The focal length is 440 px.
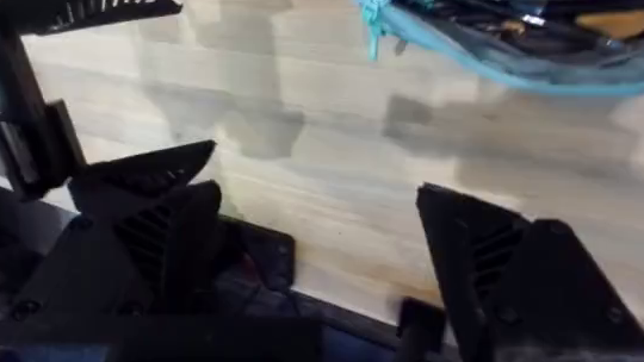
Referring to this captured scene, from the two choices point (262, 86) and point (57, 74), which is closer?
point (262, 86)

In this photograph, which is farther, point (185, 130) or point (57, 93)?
point (57, 93)

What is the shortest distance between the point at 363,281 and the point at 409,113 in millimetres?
190

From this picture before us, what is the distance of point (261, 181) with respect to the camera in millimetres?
487

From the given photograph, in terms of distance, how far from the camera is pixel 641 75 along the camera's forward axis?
0.805ft

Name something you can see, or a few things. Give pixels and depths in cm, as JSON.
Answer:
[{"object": "pouch", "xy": [524, 13], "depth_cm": 28.8}]

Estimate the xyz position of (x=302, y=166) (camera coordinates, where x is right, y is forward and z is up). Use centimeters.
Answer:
(-2.1, 45.8, 1.6)

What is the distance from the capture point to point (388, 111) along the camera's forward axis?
40.0cm

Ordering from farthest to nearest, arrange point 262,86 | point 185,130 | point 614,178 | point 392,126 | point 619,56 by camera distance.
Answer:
point 185,130 > point 262,86 > point 392,126 > point 614,178 > point 619,56

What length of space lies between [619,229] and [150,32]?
19.63 inches

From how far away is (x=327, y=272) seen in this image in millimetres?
489

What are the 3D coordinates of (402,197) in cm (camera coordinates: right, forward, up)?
(7.7, 42.2, -1.5)

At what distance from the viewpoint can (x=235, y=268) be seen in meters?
0.53

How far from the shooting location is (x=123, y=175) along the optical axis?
0.983 ft

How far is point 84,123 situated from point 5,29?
37.8 centimetres

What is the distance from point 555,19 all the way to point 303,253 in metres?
0.33

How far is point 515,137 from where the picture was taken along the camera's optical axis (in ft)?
1.19

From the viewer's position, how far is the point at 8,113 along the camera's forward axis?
0.825 feet
